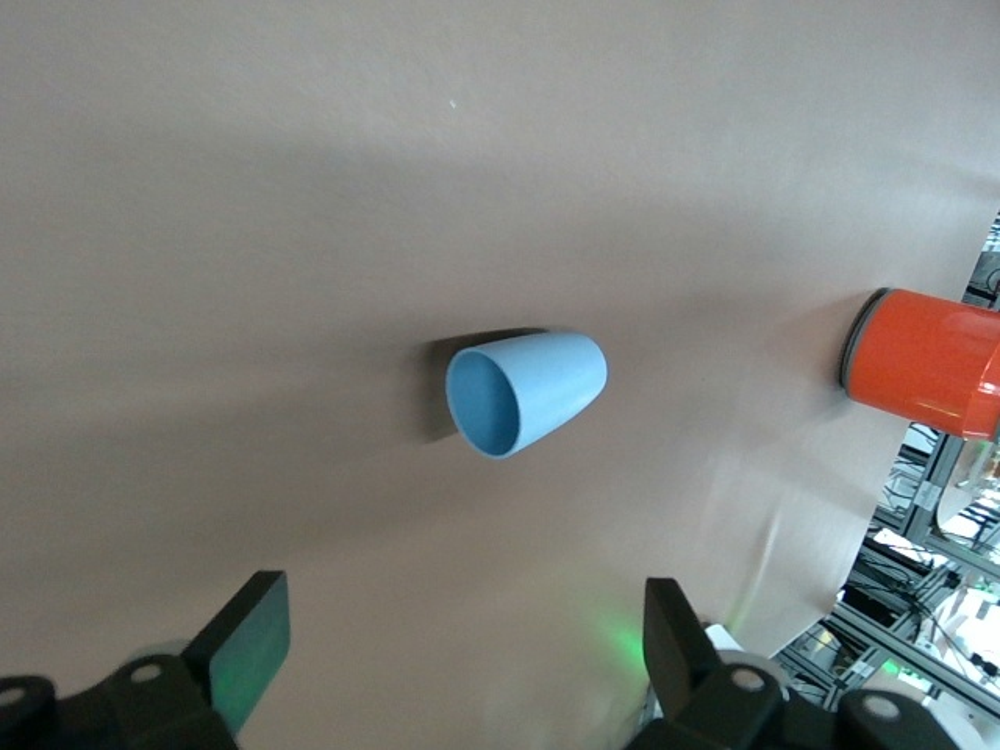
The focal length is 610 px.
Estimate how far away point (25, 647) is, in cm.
31.8
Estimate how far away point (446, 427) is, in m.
0.451
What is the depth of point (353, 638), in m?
0.466
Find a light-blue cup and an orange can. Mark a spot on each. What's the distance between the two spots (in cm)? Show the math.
Light-blue cup: pixel (516, 389), depth ≈ 38.9 cm
Orange can: pixel (922, 355), depth ≈ 80.6 cm
Gap in the image plane ≈ 55.5 cm
Depth gap = 80.6 - 38.9 = 41.7 cm
Straight-line distance = √(gap in the image plane² + depth gap²) = √(55.5² + 41.7²) = 69.4 cm
